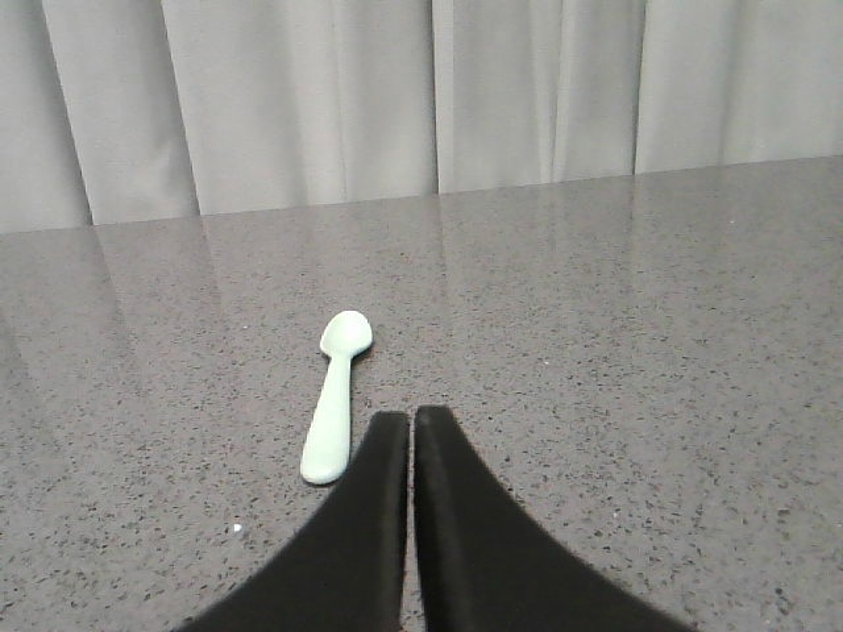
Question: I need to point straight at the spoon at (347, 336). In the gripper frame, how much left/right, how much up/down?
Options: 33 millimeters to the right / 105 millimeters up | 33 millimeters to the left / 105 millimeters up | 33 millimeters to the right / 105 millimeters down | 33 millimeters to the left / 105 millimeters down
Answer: 33 millimeters to the left / 105 millimeters down

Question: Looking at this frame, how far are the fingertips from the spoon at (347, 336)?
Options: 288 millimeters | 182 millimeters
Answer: 288 millimeters

